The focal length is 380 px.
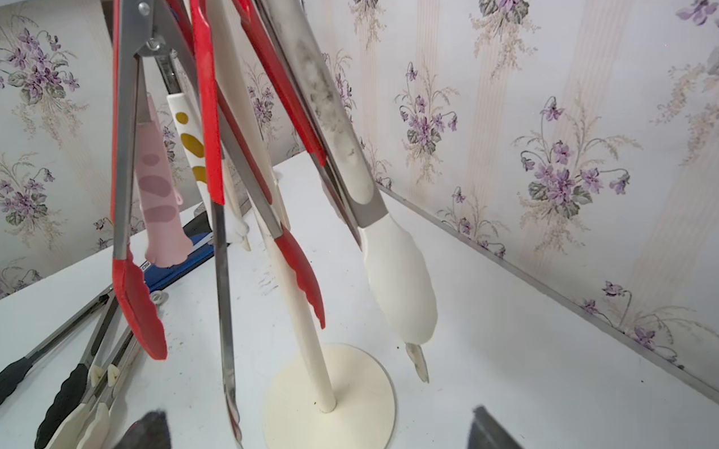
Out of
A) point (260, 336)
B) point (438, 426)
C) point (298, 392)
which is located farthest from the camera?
point (260, 336)

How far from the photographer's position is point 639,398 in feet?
1.330

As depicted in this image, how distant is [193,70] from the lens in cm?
17.2

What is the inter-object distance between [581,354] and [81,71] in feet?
2.559

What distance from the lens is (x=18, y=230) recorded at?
588 millimetres

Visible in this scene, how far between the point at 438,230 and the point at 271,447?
0.366 m

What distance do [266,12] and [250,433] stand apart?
0.377 meters

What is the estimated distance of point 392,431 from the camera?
15.24 inches

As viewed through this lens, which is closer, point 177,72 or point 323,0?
point 177,72

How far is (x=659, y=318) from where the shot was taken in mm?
450

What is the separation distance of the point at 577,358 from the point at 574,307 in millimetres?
95

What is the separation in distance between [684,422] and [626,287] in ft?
0.415

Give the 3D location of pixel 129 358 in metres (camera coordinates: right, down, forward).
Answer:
(-0.291, 0.158, 0.450)

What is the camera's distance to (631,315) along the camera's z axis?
18.49 inches

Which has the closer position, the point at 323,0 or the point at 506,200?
the point at 506,200

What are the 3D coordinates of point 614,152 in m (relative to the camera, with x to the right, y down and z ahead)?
(0.252, -0.068, 0.419)

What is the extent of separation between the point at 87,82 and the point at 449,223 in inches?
24.77

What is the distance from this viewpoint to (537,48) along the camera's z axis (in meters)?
0.431

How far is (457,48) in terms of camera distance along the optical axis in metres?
0.504

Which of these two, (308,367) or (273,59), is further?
(308,367)

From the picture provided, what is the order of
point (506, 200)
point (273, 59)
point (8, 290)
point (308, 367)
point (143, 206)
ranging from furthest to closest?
point (8, 290), point (506, 200), point (308, 367), point (143, 206), point (273, 59)

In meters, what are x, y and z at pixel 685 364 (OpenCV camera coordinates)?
(0.334, 0.136, 0.447)

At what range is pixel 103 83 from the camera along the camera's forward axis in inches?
23.01
